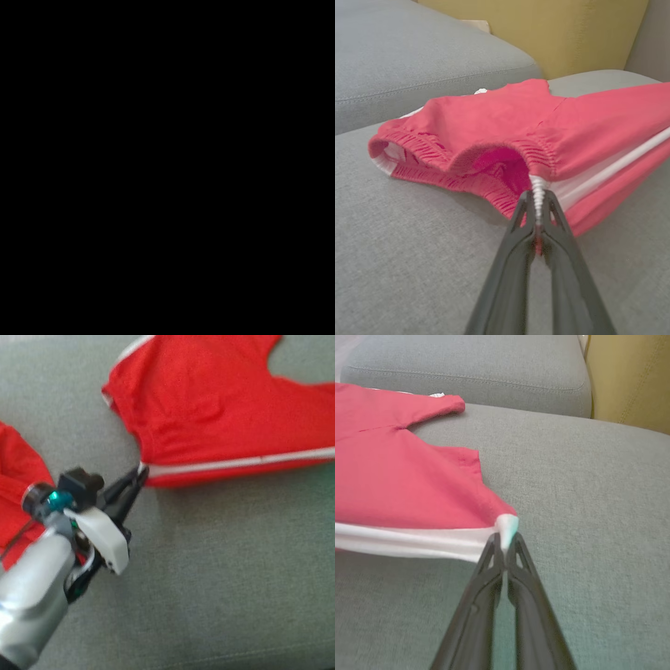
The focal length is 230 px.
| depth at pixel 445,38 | 0.609 m. |
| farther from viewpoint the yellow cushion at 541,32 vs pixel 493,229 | The yellow cushion at 541,32. |
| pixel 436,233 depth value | 0.166 m. |
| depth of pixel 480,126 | 0.253 m. |
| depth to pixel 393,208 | 0.185 m. |
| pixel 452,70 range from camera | 0.519 m. |
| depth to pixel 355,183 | 0.207 m. |
